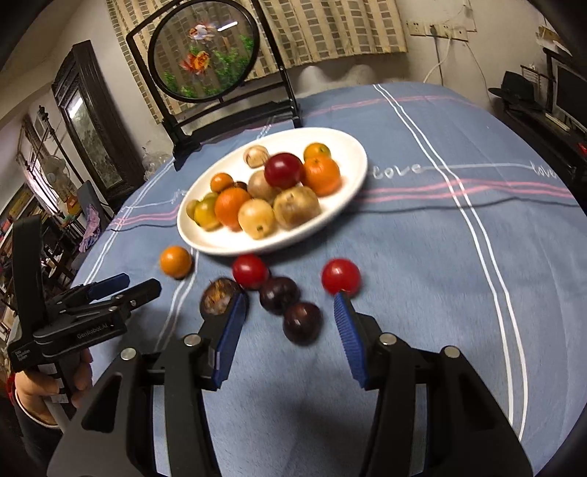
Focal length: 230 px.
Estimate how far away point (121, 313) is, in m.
0.124
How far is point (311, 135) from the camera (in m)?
0.325
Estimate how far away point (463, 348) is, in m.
0.106
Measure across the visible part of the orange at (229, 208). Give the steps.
True size ≈ 4.5 cm
Edge pixels: (224, 225), (237, 187)
Apparent size = √((237 − 224)² + (225 − 187)²) = 40 px
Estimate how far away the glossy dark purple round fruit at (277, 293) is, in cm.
18.4
